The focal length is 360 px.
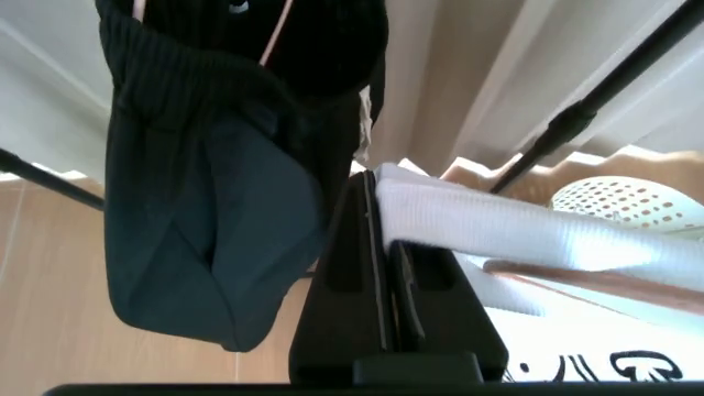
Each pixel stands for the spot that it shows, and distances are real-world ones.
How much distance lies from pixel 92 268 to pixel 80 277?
0.047 metres

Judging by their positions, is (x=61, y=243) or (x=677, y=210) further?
(x=61, y=243)

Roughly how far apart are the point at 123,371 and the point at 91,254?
420mm

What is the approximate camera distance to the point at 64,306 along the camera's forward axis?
3.897 feet

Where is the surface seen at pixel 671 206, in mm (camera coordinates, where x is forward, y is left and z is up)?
(894, -809, -24)

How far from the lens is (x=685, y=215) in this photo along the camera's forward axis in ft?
2.841

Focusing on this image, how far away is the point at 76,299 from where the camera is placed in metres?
1.195

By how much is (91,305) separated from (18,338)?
0.241 metres

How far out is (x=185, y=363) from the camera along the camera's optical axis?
1.116m

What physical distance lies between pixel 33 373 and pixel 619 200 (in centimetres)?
183.2

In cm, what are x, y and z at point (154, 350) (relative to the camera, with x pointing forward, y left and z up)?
(113.3, 62.5, -49.1)

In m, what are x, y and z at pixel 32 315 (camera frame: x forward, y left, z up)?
(1.183, 1.061, -0.396)

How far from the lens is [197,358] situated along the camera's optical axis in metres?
1.121

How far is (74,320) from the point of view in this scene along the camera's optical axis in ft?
3.843

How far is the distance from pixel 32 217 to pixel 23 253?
0.449 feet

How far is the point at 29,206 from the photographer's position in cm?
132.9

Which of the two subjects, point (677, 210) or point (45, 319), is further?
point (45, 319)

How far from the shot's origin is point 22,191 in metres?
1.352

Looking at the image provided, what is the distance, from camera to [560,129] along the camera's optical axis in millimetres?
432

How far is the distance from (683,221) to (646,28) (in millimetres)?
549
